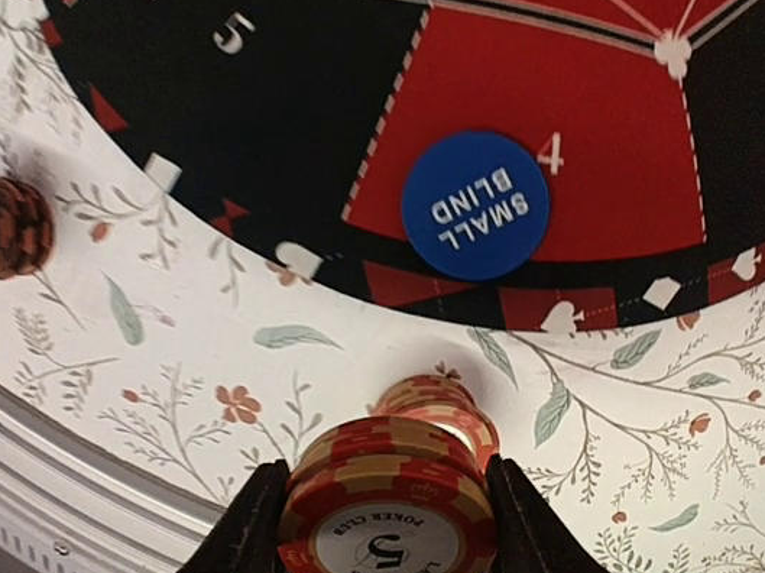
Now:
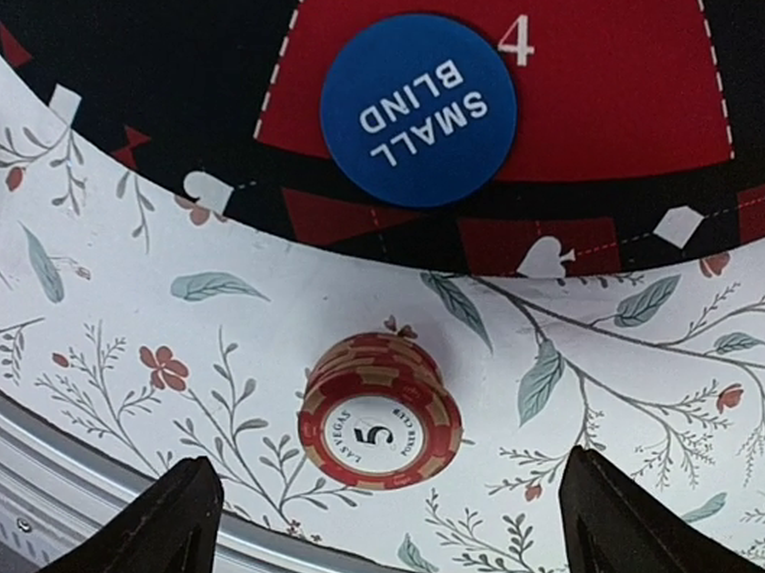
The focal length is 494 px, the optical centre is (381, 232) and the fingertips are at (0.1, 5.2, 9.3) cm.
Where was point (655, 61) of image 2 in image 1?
[651, 169]
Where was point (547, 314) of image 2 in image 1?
[560, 360]
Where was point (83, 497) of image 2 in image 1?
[132, 521]
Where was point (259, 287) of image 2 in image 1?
[335, 338]
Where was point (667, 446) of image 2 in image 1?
[649, 464]
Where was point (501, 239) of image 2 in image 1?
[530, 303]
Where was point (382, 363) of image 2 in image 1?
[441, 399]
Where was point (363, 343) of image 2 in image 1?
[421, 383]
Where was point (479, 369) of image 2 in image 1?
[506, 402]
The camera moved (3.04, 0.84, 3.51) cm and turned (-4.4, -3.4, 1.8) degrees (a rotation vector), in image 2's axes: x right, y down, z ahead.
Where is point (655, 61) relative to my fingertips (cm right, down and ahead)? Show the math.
Match in image 1: (651, 169)
Lens distortion: too large to triangulate
Estimated depth: about 11.2 cm
Right of the camera: about 7.3 cm
Down from the camera: about -4.6 cm
From the fingertips = (right, down, depth) - fingertips = (7.3, -4.6, 11.2) - (0.1, 5.2, 9.3) = (7.2, -9.8, 1.9) cm
Between the fingers? no
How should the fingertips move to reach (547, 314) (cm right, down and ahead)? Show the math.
Match in image 1: (560, 360)
Lens distortion: too large to triangulate
Estimated depth: about 13.5 cm
Right of the camera: about 4.8 cm
Down from the camera: about 2.3 cm
From the fingertips = (right, down, depth) - fingertips = (4.8, 2.3, 13.5) - (0.1, 5.2, 9.3) = (4.7, -2.9, 4.2) cm
Between the fingers? no
